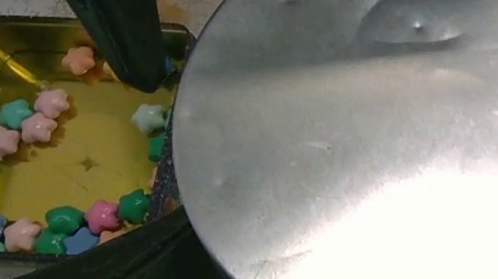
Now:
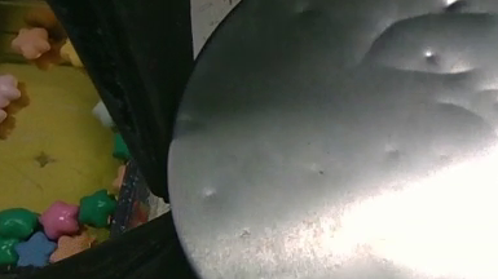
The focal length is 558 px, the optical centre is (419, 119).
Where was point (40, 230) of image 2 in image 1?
[85, 226]
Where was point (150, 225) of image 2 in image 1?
on the gripper
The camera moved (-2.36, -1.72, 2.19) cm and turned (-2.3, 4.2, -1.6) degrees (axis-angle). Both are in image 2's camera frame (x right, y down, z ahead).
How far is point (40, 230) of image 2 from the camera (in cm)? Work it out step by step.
Match in image 1: (85, 226)
Lens distortion: too large to triangulate
Depth by eye ≈ 34.7 cm
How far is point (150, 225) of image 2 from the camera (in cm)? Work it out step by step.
Match in image 1: it moves with the camera, so can't triangulate
Depth by eye ≈ 10.4 cm
